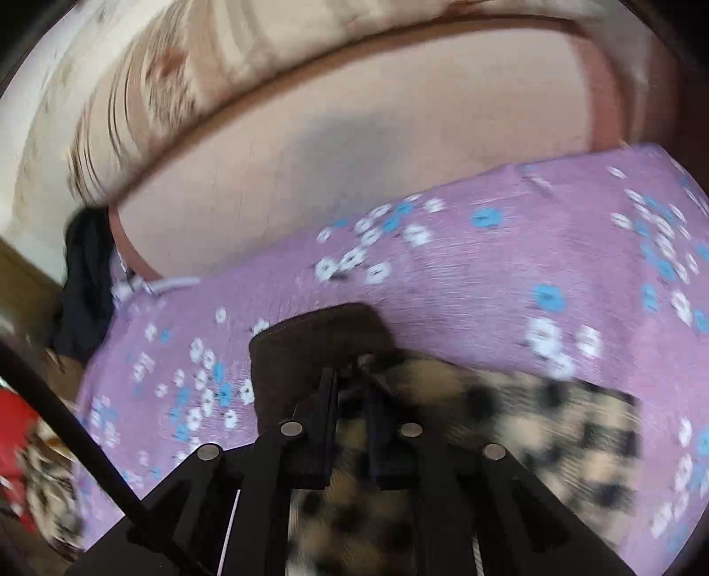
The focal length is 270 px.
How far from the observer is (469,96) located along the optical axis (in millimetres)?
186

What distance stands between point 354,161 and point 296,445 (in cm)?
25.7

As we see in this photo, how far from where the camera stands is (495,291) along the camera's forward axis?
17.2cm

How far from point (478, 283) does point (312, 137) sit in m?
0.203

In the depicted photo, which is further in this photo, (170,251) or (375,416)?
(170,251)

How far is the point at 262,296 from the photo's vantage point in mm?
264

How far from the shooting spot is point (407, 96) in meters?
0.195

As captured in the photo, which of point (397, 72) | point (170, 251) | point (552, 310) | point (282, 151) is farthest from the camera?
point (170, 251)

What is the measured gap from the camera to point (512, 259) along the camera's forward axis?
0.176 metres

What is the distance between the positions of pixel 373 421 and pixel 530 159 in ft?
1.020

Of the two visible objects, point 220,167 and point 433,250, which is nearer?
point 433,250

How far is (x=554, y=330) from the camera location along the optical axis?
14.1cm

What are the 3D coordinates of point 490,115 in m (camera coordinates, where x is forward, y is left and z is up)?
(0.197, -0.140, 0.188)

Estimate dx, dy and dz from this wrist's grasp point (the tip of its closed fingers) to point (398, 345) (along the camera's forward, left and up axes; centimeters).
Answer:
(5.5, -3.2, 0.7)

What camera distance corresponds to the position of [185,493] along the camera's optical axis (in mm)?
51

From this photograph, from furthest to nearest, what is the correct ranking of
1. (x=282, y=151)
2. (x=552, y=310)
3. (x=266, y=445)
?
(x=282, y=151)
(x=552, y=310)
(x=266, y=445)

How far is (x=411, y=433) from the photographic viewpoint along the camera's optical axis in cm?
7.4

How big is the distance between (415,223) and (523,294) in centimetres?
11.3

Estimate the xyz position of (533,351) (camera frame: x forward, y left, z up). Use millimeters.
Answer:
(143, -116, -30)

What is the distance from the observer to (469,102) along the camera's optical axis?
19.0cm

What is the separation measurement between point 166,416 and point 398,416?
11.48 inches

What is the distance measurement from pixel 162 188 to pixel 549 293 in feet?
1.364

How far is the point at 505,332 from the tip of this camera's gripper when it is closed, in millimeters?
105

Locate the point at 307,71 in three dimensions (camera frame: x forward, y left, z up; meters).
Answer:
(0.180, 0.040, 0.213)

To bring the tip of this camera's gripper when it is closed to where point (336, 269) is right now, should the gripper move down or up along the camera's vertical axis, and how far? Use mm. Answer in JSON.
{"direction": "up", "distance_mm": 67}

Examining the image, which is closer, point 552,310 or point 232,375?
point 552,310

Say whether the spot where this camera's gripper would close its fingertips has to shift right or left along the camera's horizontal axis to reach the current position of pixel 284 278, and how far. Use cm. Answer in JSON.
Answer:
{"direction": "left", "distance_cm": 6.7}
